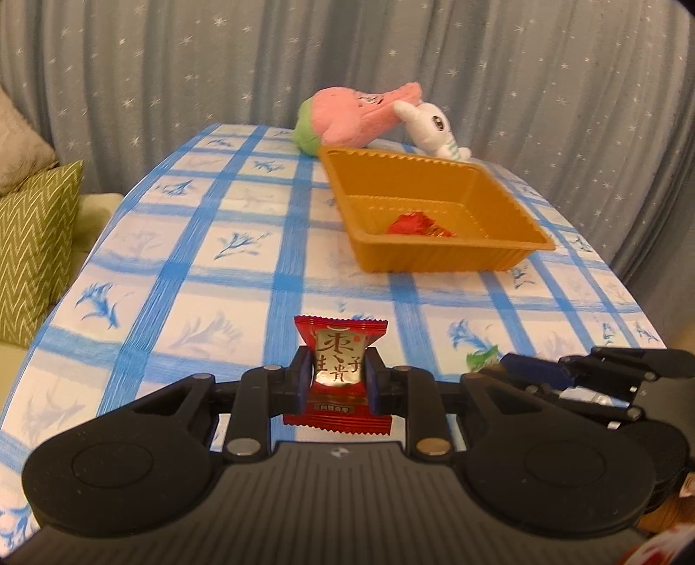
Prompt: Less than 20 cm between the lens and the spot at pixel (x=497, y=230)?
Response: No.

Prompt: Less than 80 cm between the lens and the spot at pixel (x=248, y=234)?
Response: Yes.

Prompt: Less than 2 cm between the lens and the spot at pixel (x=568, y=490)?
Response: No.

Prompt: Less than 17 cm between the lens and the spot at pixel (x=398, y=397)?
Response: Yes.

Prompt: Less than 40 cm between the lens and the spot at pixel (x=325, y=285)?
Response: Yes.

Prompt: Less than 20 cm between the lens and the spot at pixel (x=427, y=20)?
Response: No.

